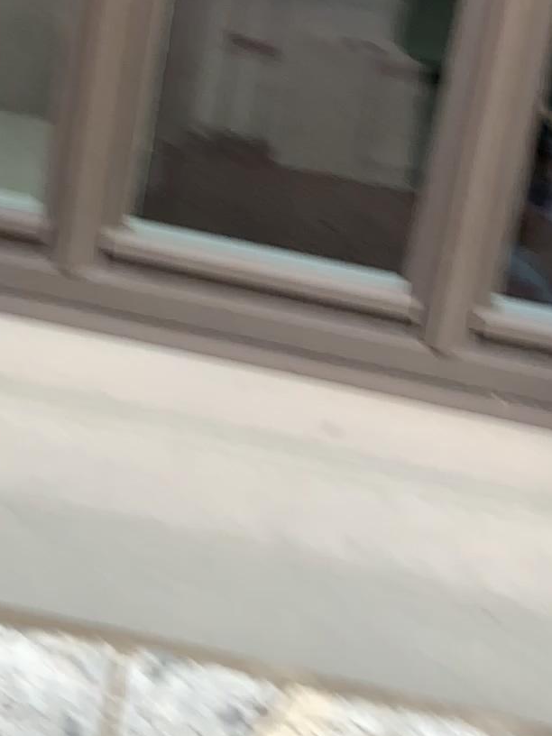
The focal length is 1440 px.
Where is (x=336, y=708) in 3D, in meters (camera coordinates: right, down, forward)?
(0.08, 0.45, 1.97)

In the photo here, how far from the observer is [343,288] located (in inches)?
85.7

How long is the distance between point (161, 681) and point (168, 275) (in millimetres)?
593

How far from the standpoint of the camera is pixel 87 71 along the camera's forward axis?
209 centimetres

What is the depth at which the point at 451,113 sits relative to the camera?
6.68ft

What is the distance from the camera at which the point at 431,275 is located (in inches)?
83.4

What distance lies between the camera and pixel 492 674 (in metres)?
1.91

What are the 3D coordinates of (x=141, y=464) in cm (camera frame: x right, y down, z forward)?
(-18, 13, 195)

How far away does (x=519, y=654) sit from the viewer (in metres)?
1.90

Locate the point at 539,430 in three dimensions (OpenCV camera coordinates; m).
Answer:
(0.38, 0.09, 2.06)

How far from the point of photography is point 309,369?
212cm

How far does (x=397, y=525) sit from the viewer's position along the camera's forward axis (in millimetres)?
1918

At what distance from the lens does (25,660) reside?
2.02 m
